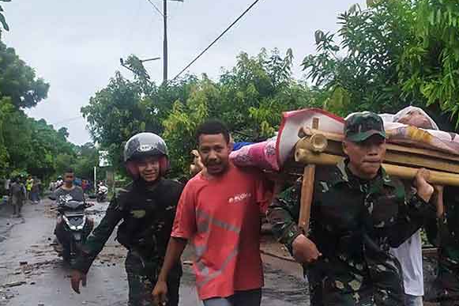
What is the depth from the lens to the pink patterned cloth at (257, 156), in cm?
358.8
